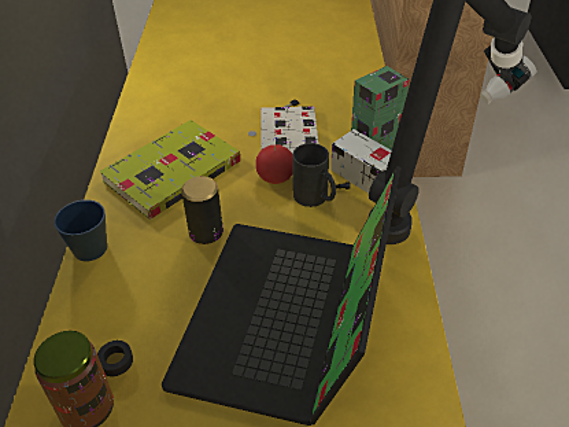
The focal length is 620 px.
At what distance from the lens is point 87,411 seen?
904 millimetres

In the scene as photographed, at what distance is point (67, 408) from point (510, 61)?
1.024 metres

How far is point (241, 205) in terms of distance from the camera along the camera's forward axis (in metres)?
1.265

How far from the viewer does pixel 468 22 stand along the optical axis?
176.7 centimetres

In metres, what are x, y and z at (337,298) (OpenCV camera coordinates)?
(0.094, 0.146, 1.082)

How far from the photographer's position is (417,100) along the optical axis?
3.326ft

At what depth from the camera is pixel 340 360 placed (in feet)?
2.831

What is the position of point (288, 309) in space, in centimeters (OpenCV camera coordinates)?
(0.8, 16.2, 106.9)

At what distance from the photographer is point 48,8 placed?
1.534 meters

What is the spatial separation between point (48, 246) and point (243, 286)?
2.234 ft

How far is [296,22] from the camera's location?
179.8 cm

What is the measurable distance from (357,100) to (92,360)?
28.75 inches

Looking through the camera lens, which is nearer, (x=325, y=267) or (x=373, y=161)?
(x=325, y=267)

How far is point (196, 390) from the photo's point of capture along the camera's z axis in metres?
0.970

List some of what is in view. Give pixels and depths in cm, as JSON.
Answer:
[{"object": "jar", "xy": [74, 381], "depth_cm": 85.2}, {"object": "book", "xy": [169, 166], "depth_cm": 131.1}, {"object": "mug", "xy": [311, 177], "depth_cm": 120.0}, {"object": "bottle", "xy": [505, 83], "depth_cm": 135.1}]

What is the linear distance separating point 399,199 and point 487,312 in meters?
0.855
